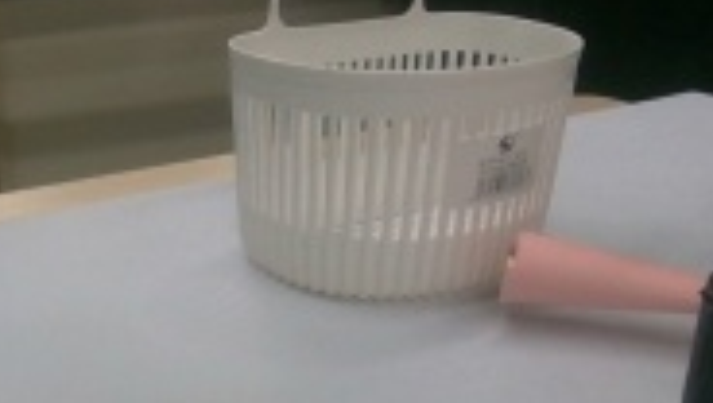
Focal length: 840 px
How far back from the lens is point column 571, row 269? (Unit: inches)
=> ~13.5 inches
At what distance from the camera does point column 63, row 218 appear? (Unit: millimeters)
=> ~425 millimeters
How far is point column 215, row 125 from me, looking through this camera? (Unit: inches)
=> ~68.7 inches
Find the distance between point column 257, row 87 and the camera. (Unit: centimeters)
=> ~34.6 centimeters
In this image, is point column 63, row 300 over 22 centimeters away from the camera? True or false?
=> true
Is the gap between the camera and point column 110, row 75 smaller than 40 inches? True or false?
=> false
